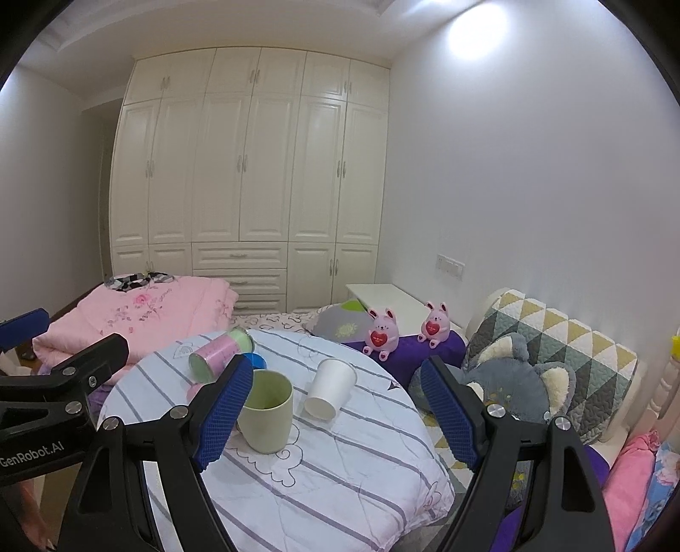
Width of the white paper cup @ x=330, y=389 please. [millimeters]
around 63 mm

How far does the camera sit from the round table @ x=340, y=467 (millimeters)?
around 289 mm

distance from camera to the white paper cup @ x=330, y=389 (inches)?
around 14.9 in

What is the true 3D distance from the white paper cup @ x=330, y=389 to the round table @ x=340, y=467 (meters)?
around 0.123 m

